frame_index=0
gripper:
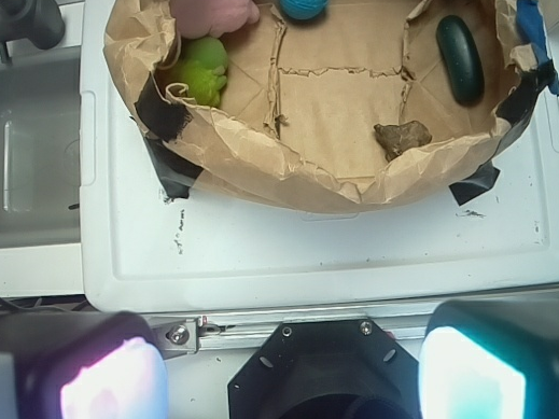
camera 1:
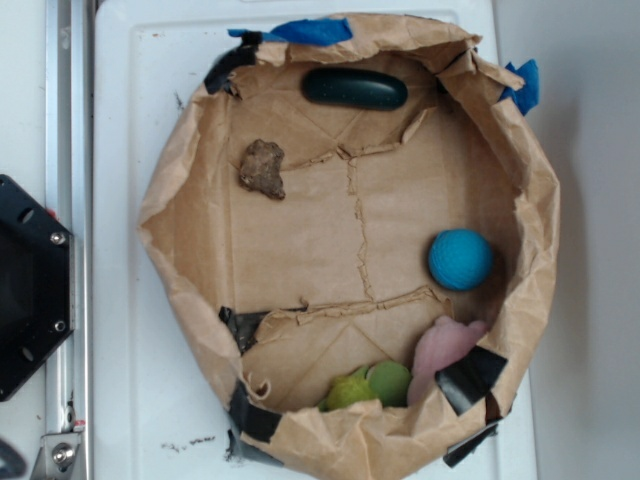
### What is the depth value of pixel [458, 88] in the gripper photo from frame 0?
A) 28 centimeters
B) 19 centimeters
A)

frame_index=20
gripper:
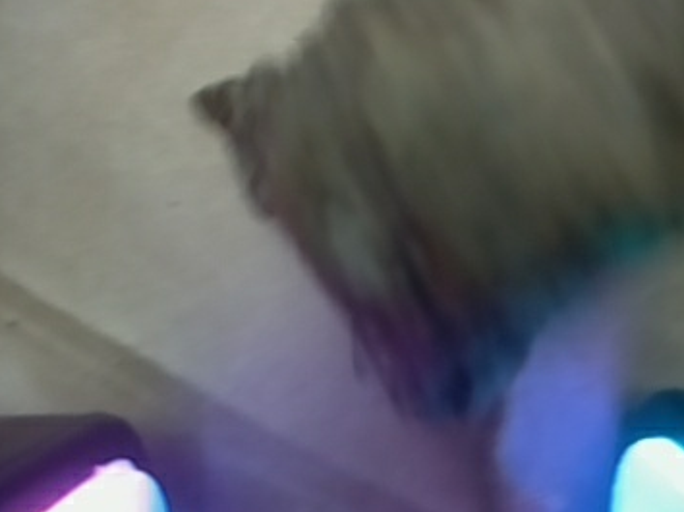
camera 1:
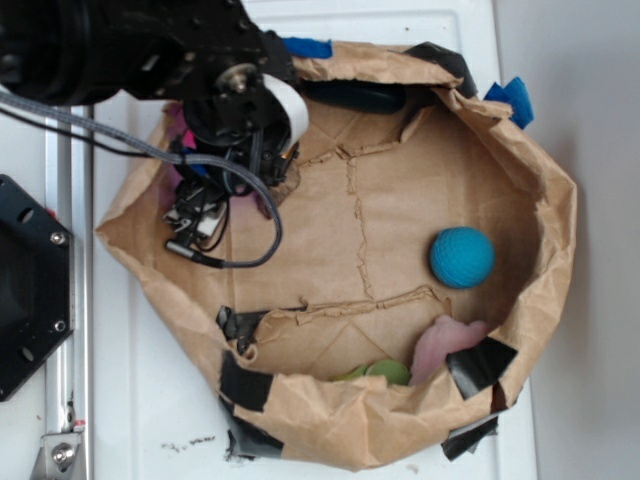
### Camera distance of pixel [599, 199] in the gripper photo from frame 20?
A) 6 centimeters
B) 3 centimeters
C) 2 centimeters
A)

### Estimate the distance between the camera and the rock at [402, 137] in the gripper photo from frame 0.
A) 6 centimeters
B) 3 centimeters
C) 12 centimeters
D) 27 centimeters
D)

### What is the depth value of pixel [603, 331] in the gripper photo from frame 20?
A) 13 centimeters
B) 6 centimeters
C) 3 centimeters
B)

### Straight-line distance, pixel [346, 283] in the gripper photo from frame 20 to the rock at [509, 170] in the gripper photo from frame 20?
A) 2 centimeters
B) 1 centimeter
A)

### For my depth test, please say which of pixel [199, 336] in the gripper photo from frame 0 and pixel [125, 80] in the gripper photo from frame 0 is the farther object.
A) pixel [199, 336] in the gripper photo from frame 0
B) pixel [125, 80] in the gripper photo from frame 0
A)

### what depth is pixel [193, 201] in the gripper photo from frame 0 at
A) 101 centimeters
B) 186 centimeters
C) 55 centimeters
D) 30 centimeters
D)

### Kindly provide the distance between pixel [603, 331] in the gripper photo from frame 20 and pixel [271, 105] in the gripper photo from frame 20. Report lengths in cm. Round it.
4 centimeters

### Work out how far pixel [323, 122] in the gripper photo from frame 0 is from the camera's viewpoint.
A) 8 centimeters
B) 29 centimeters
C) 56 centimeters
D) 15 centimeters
B)

